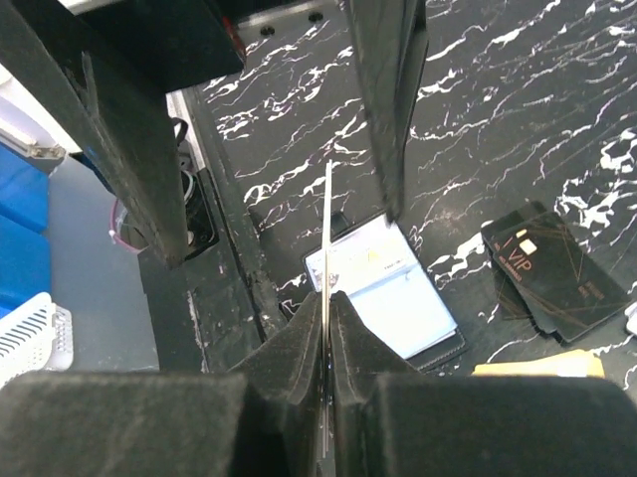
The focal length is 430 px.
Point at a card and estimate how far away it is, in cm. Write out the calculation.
Position in the image: (563, 283)
Edge pixels: (514, 228), (598, 324)
Span in pixels = √((598 − 514)² + (324 − 228)²) = 128 px
Actual span ≈ 9.3 cm
Distance = focal length × actual span ÷ span in pixels = 430 × 9.3 ÷ 128 = 31.2 cm
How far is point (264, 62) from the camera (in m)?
0.625
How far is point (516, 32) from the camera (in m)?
0.460
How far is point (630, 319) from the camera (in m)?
0.296
